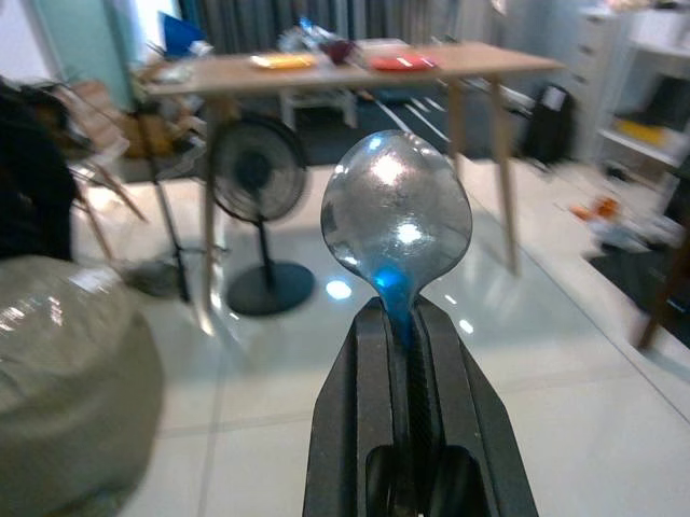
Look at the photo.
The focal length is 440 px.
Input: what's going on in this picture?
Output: a dark gripper holds something shiny up in front of a cluttered room with a shiny tiled floor, a wooden table and a standing fan.
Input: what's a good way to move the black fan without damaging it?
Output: lift it by the pole, unplugged
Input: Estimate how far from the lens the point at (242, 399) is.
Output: 107.6 cm
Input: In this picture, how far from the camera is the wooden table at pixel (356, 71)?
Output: 112.5 cm
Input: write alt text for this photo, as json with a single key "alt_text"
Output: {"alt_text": "a shiny metal spoon held upright in a black gripper, with a blurry room behind it"}
